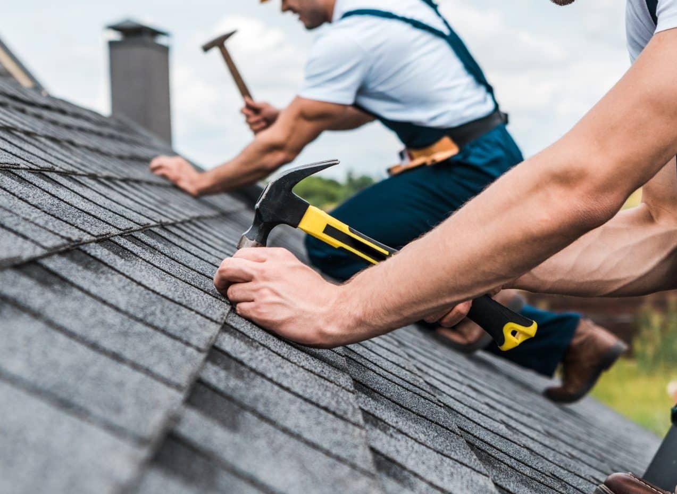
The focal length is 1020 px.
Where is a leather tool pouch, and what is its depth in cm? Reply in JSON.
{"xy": [425, 156], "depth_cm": 239.1}
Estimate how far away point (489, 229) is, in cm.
145.7
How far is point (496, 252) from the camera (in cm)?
145.7
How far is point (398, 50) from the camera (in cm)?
228.8
